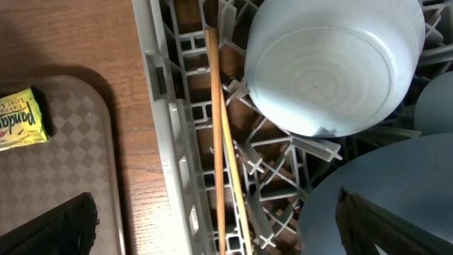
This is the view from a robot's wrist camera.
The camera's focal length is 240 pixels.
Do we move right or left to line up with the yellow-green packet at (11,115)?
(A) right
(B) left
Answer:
B
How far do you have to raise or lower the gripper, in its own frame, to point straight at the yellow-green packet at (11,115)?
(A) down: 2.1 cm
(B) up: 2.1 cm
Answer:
A
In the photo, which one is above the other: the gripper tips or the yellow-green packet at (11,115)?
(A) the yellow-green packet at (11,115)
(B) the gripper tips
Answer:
A
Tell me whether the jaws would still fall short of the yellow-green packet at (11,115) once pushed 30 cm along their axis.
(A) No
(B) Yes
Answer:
A
